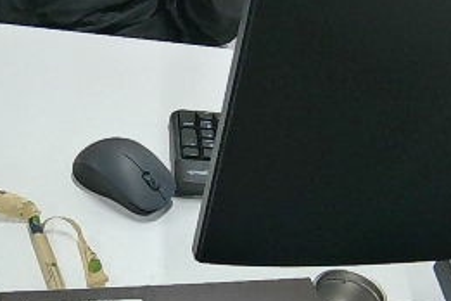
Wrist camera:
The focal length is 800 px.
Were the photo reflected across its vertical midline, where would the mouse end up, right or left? right
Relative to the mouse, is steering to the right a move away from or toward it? away from
